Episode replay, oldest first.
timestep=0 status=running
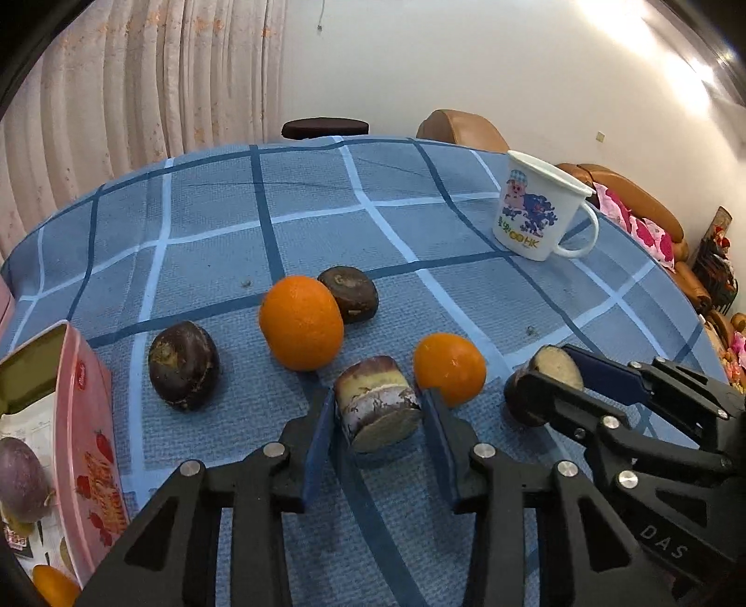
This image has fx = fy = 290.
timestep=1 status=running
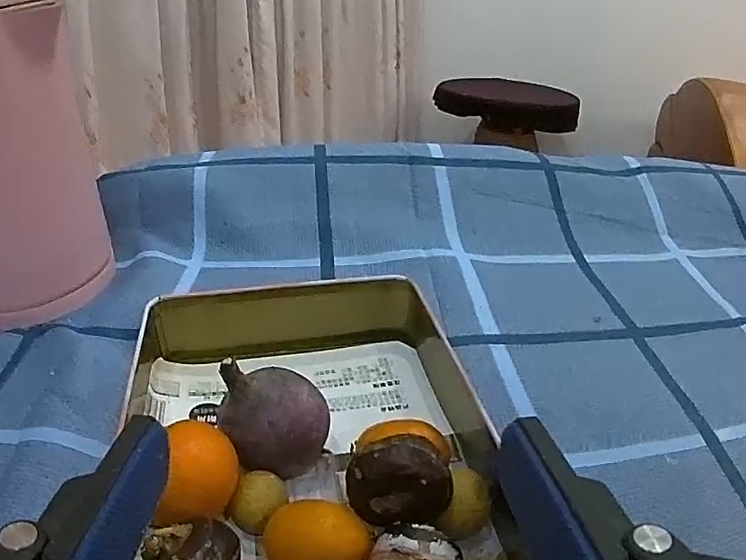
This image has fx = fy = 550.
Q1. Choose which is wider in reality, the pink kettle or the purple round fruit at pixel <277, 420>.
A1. pink kettle

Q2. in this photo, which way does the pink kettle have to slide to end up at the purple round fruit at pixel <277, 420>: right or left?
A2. right

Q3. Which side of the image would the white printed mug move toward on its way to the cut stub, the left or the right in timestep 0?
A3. left

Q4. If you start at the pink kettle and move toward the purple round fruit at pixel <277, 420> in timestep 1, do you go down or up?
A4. down

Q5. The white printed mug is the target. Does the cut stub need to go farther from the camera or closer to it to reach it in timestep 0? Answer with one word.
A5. farther

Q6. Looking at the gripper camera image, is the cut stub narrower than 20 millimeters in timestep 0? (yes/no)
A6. no

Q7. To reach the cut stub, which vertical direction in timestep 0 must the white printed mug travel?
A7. down

